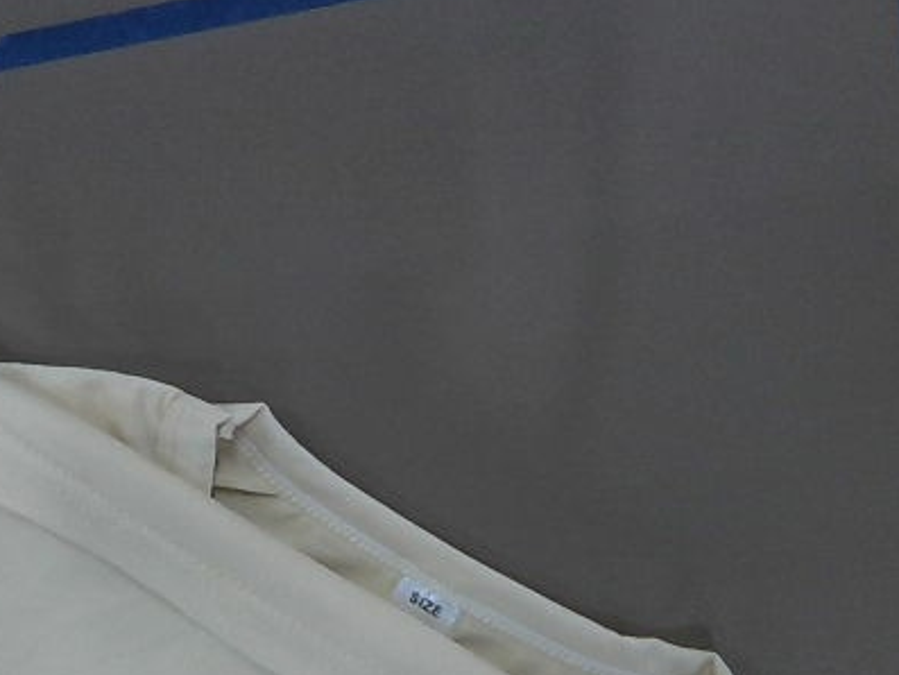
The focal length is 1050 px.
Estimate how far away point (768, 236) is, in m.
0.293
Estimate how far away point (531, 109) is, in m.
0.296
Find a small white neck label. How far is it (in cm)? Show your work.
Position in the image: (415, 596)
Endpoints: (397, 584), (457, 622)
Size in the image = sqrt((457 - 397)^2 + (622 - 584)^2) = 71 px
True size: about 2.1 cm
Distance = focal length * true size / size in the image = 1050 * 2.1 / 71 = 31.1 cm
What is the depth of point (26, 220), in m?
0.315
